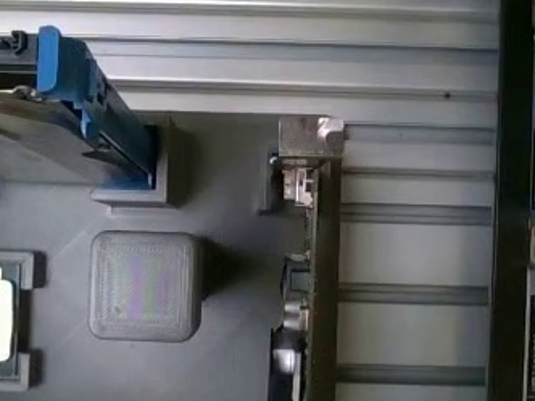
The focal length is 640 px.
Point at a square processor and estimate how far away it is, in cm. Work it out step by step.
Position in the image: (147, 274)
Opposite edges: (91, 286), (200, 286)
Size in the image = 200 − 91 = 109 px
Actual size ≈ 2.9 cm
Distance from the camera = focal length × actual size / size in the image = 640 × 2.9 / 109 = 17.0 cm
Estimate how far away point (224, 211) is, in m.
0.305
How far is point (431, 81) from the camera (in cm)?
31.0
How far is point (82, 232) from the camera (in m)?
0.304
